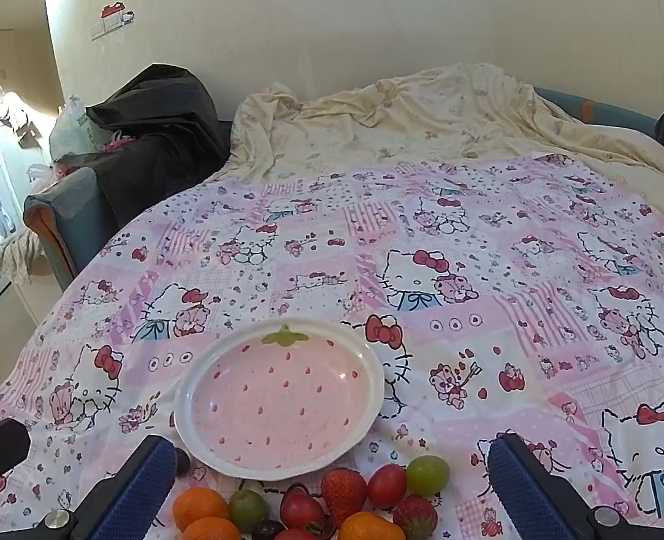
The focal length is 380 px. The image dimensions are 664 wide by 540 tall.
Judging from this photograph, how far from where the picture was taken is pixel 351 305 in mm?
443

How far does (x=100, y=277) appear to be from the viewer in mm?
515

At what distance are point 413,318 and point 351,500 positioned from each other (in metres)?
0.219

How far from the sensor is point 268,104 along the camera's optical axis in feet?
4.652

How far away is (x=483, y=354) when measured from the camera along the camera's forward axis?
34.6 cm

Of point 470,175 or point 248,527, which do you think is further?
point 470,175

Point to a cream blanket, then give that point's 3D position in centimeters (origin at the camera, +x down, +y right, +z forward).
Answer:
[409, 119], at (-57.5, 28.7, 133.2)

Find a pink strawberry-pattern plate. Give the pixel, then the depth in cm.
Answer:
(281, 401), 35.1 cm

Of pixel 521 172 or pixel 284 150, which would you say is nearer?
pixel 521 172

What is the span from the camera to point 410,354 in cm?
36.7

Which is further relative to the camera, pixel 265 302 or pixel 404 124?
pixel 404 124

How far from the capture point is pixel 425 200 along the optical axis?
67.6 cm

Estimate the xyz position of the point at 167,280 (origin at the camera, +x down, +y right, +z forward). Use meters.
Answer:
(0.009, -0.252, 0.544)

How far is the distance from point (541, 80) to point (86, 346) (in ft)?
5.553

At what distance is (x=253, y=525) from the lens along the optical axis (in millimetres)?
223

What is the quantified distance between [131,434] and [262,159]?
3.562 ft

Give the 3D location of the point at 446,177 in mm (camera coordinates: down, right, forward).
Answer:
(-216, 258, 820)

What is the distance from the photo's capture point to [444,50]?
4.790 feet

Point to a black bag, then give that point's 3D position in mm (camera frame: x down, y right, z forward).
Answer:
(158, 113), at (-560, -585, 1129)

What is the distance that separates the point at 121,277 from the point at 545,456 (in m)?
0.594
